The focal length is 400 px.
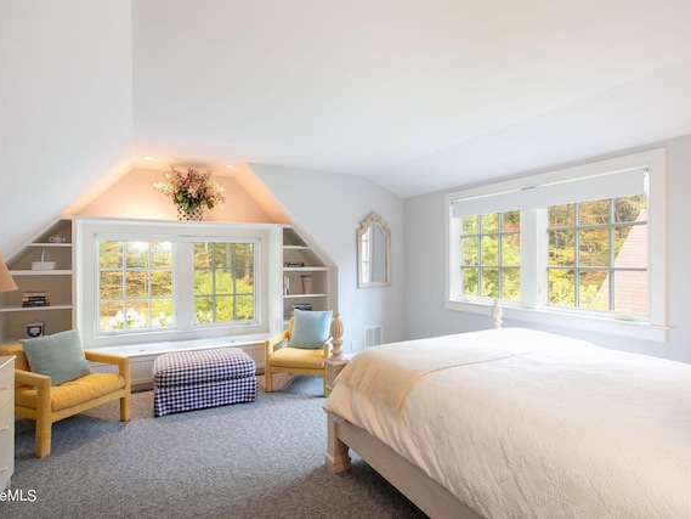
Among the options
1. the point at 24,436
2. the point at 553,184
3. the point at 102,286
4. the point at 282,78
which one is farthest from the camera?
the point at 102,286

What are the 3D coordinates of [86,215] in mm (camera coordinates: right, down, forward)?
(-2638, -446, 3962)

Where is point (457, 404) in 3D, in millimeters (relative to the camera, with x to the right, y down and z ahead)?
(454, 589, 1634)

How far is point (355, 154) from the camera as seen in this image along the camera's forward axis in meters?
3.93

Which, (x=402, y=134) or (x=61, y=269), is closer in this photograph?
(x=402, y=134)

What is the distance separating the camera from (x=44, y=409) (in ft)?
8.24

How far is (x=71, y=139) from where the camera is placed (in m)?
2.47

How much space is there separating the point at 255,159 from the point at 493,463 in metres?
3.44

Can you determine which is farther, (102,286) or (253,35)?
(102,286)

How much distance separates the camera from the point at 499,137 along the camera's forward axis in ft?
10.9

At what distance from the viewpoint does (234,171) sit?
14.8 ft

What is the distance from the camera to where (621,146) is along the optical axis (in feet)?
9.72

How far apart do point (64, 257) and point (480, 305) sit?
4257 millimetres

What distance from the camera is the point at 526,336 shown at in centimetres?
266

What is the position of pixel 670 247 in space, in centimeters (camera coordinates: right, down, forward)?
(217, -8, 273)

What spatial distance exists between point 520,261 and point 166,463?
3386mm

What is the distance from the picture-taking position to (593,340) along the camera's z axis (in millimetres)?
3185

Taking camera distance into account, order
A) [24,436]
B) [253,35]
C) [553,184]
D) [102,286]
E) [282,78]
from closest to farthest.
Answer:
1. [253,35]
2. [282,78]
3. [24,436]
4. [553,184]
5. [102,286]

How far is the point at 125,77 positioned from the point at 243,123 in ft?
3.02

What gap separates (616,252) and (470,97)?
5.70 ft

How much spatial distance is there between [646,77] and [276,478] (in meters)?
3.13

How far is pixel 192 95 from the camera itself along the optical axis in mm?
2502

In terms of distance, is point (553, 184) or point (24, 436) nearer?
point (24, 436)
